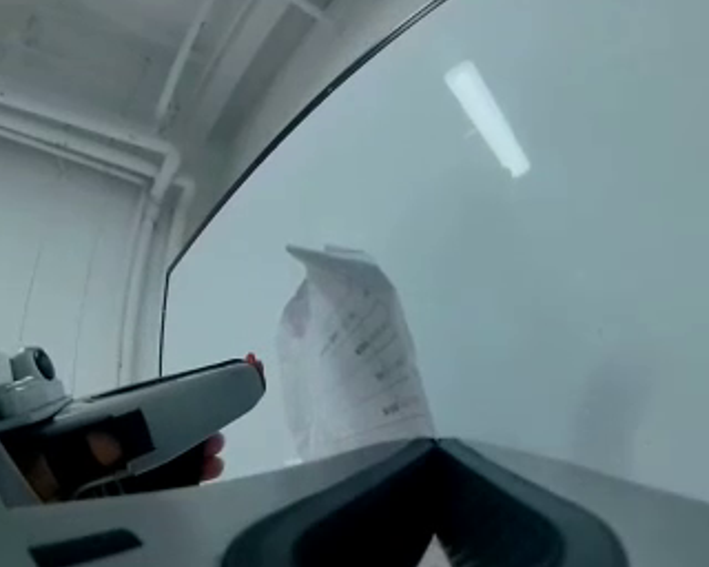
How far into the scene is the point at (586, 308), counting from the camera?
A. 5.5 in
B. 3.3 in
A
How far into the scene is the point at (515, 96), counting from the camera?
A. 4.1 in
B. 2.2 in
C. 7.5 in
C
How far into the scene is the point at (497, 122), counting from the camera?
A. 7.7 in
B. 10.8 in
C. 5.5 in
A
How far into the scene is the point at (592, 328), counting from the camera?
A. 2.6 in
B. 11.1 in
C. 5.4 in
C
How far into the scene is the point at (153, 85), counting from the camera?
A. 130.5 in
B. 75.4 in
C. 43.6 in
B
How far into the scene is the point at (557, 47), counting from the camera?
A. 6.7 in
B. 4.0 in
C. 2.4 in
A
